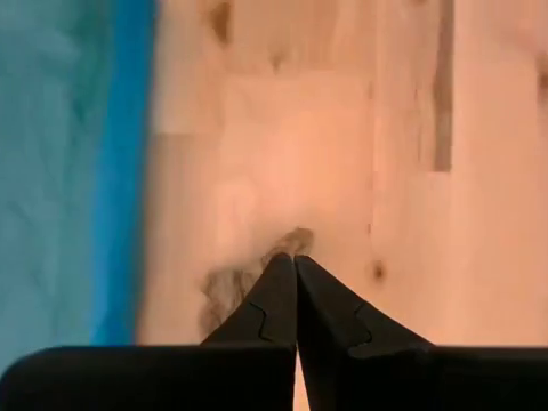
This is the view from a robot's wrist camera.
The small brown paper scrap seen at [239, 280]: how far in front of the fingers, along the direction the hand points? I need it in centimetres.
about 8.6 centimeters
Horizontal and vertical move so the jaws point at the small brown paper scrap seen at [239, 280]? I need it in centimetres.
2.5 centimeters to the left and 5.3 centimeters down
